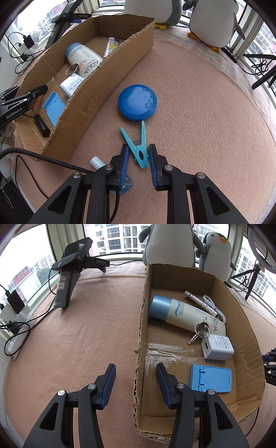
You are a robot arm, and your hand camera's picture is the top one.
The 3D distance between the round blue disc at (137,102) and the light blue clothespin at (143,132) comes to four centimetres.
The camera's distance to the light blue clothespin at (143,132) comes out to thirteen centimetres.
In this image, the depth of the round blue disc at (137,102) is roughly thirteen centimetres.
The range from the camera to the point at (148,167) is twelve centimetres.
